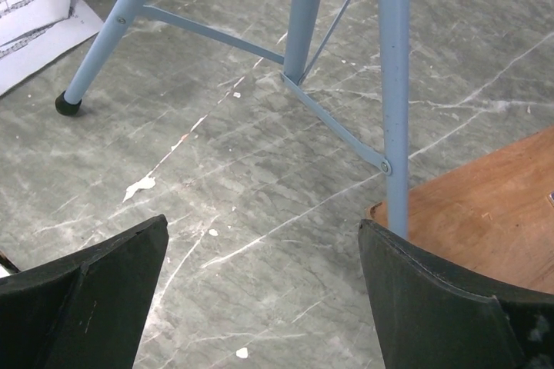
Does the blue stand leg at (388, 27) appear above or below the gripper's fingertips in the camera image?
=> above
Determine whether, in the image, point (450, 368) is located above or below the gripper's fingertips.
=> below
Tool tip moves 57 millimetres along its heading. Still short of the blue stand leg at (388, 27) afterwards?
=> yes
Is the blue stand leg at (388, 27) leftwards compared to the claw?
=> no
